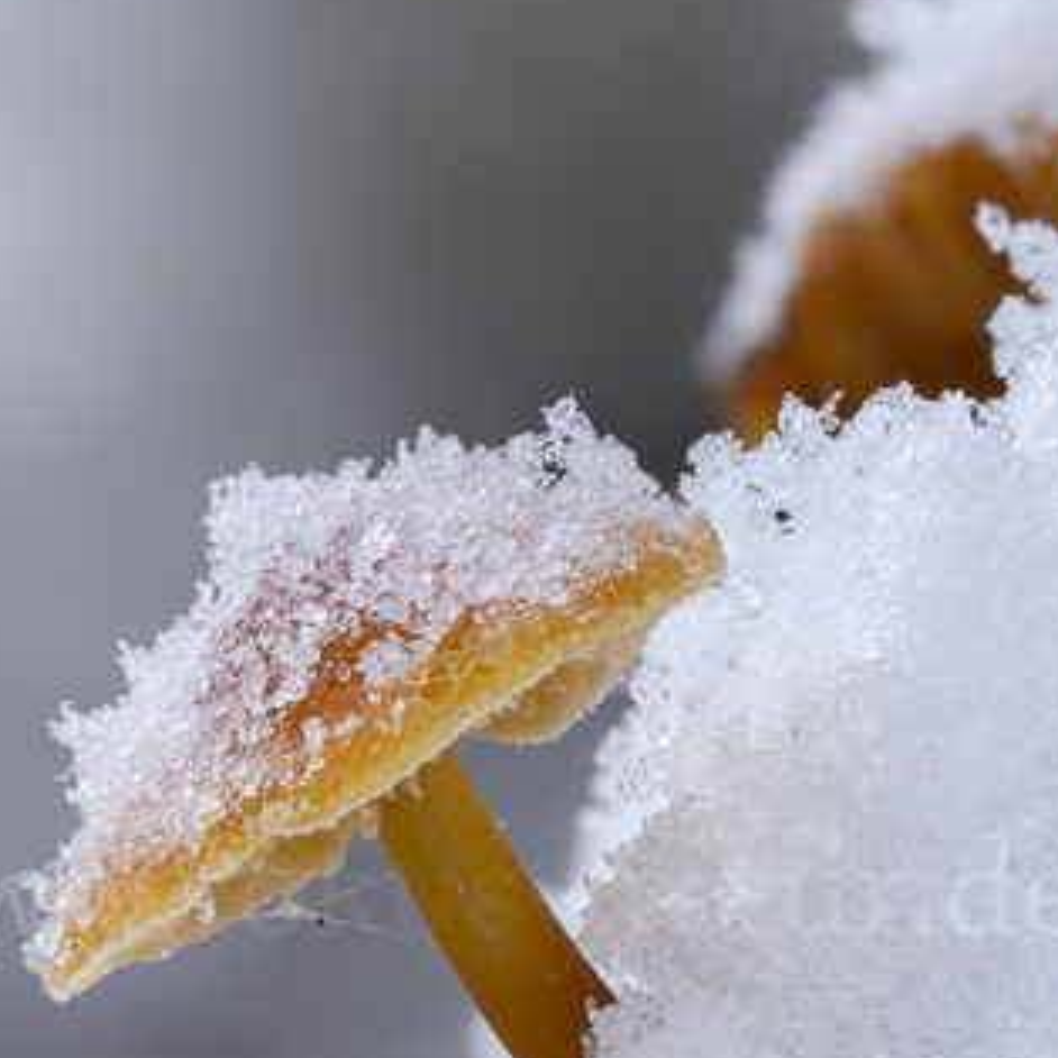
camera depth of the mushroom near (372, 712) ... 6.1 cm
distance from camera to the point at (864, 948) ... 6.5 cm
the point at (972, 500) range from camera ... 6.7 cm
